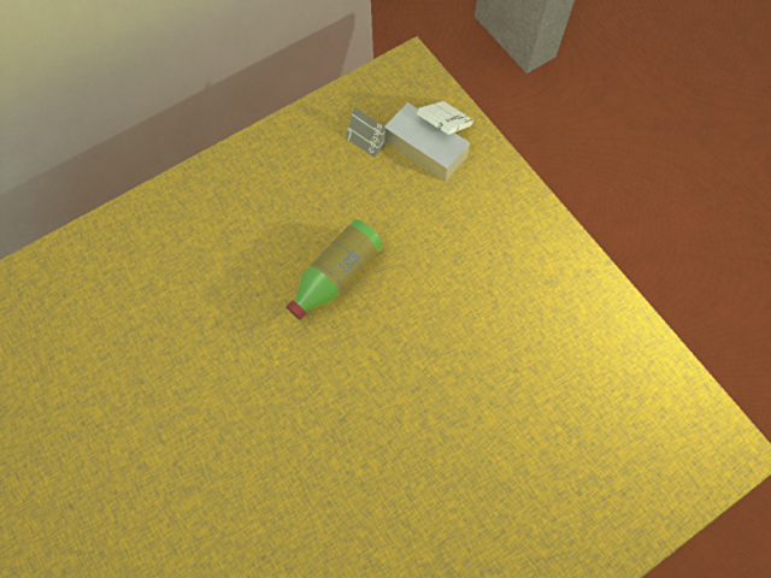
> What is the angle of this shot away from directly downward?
roughly 21°
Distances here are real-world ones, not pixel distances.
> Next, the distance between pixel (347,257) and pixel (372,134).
roughly 240 mm
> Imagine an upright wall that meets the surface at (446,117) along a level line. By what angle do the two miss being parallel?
roughly 53°
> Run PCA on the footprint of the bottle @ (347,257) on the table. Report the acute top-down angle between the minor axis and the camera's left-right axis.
roughly 42°
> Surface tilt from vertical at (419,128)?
roughly 90°
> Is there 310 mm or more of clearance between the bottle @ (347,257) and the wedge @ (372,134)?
no
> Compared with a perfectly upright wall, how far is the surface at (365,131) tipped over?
roughly 27°
